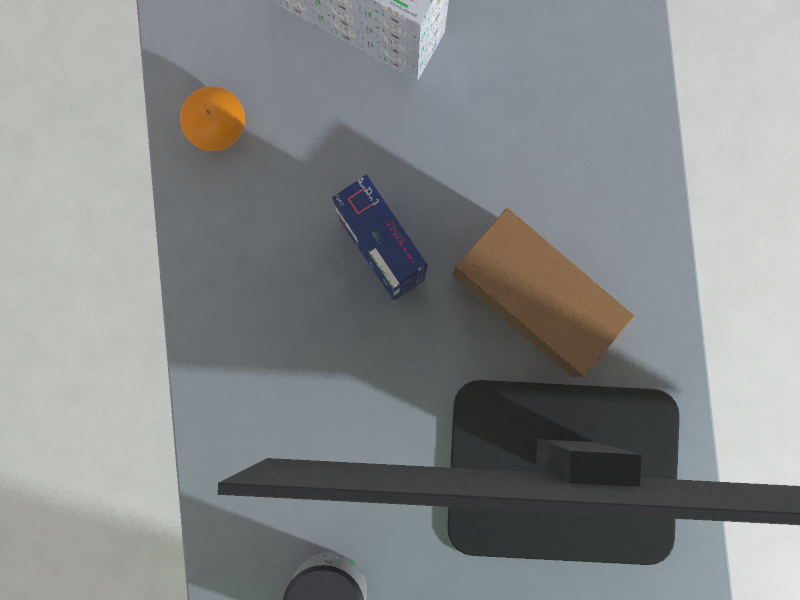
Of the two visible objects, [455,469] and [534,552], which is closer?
[455,469]

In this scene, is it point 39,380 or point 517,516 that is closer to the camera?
point 517,516

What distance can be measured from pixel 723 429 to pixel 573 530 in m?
1.005

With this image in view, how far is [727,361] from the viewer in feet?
7.578

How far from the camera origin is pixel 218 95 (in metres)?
1.349

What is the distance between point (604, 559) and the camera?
1362mm

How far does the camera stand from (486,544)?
1.363m

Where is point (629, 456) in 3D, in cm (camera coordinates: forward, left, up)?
(110.0, -17.9, -12.2)

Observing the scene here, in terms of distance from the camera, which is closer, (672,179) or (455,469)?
(455,469)

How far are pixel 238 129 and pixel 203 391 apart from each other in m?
0.257

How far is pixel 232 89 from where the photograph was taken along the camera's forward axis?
140.2cm

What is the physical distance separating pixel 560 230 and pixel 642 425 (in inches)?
8.13

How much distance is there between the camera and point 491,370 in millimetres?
1384

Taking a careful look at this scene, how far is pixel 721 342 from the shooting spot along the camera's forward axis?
2.312 m

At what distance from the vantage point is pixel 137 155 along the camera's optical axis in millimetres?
2332

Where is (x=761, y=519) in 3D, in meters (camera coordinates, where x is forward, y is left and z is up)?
(0.922, -0.236, -0.143)

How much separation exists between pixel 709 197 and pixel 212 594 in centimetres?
126.6
